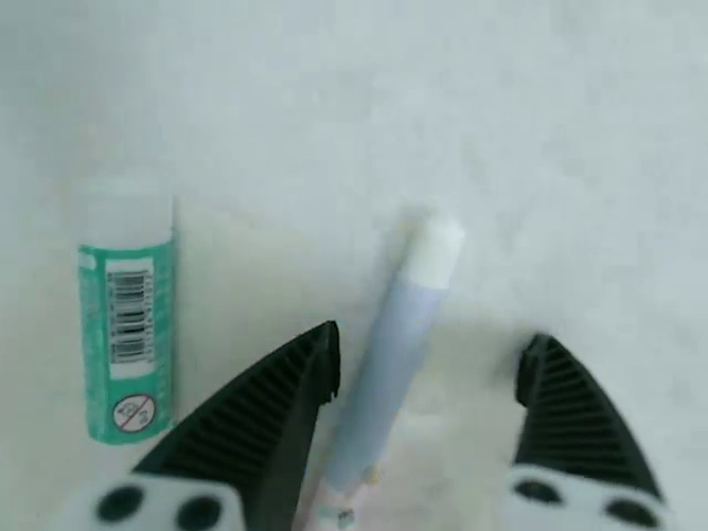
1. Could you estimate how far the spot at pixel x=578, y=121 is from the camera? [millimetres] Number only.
102
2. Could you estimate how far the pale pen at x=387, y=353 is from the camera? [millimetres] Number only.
121
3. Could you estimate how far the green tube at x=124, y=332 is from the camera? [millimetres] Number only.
114
